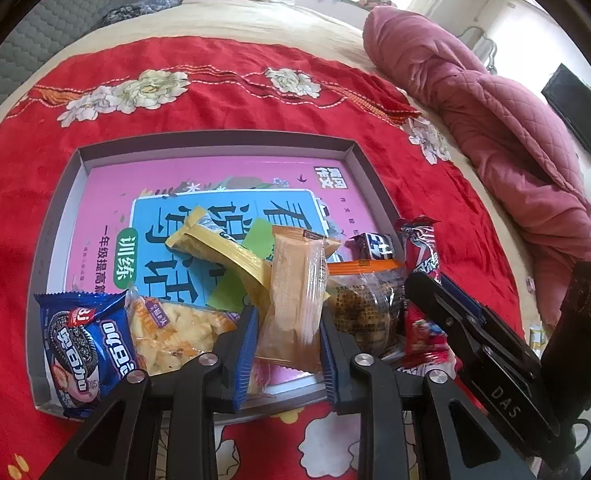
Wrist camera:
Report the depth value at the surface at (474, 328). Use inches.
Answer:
around 3.9 in
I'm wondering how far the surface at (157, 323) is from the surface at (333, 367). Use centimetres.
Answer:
around 9.6 cm
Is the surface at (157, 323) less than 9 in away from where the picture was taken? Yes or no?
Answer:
yes
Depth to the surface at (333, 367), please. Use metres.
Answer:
around 0.075 m
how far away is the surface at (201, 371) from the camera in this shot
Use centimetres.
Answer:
around 6.6 cm
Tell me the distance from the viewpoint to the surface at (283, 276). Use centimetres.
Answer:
around 11.8 cm
